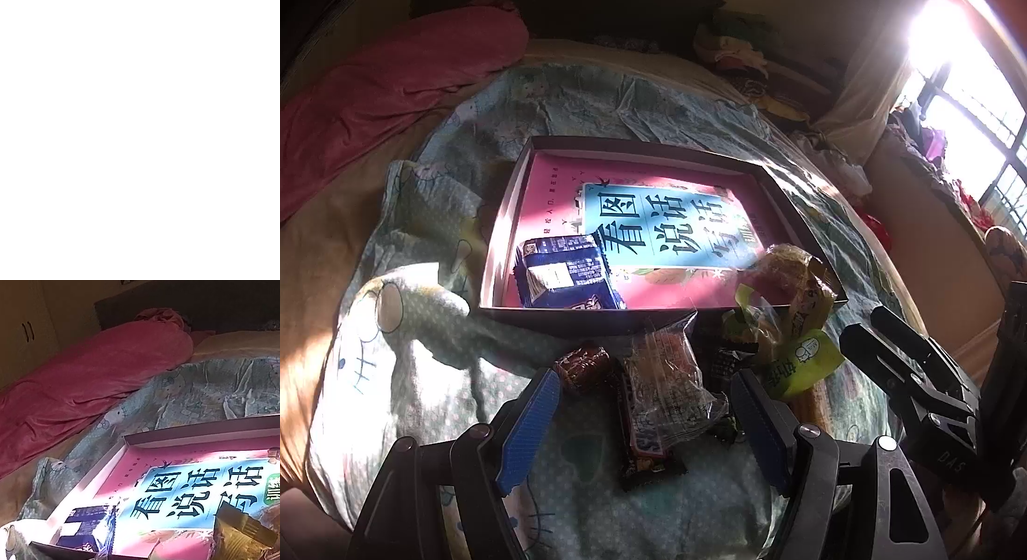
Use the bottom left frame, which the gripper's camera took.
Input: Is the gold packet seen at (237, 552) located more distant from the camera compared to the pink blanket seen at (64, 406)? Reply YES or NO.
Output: NO.
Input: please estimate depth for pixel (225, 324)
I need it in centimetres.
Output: 196.9 centimetres.
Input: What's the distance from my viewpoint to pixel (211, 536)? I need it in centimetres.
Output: It's about 21.7 centimetres away.
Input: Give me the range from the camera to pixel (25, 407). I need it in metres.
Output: The camera is 0.753 metres from pixel (25, 407).
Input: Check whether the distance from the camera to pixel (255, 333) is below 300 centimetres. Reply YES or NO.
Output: YES.
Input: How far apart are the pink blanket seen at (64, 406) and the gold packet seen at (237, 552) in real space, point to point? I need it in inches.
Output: Roughly 27.4 inches in a straight line.
